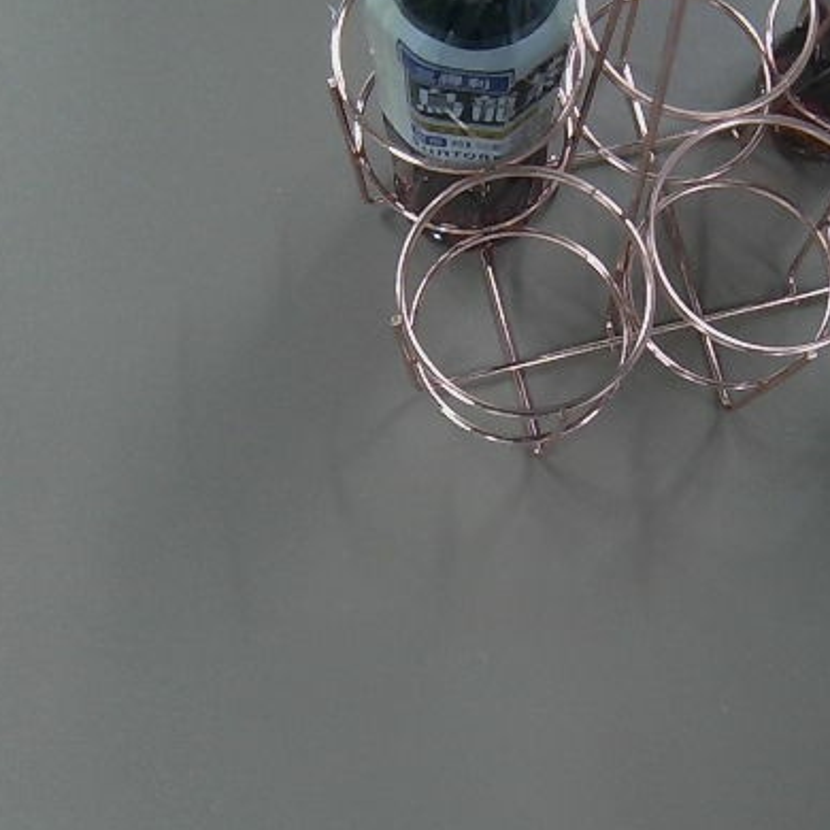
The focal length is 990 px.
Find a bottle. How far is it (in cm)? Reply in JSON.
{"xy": [467, 24], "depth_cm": 27.1}
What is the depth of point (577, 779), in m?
0.422
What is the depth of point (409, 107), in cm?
31.0
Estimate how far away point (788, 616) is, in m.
0.439
